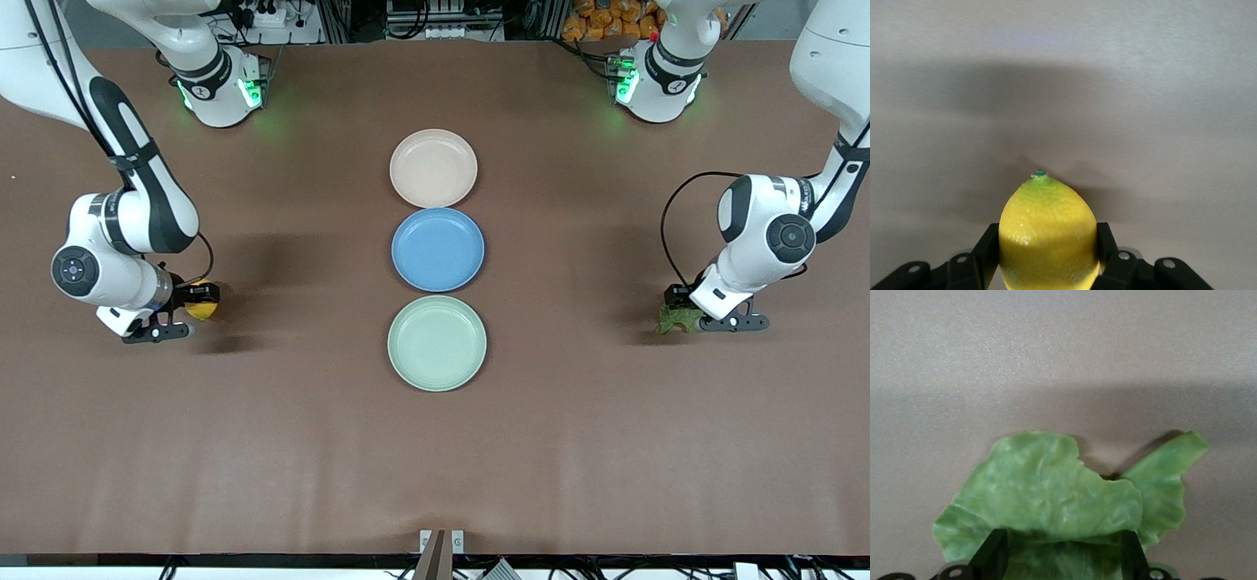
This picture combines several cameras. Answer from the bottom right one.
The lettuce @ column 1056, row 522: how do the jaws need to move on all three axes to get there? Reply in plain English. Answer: Go 0.1 inches to the left, 1.0 inches up and 0.7 inches back.
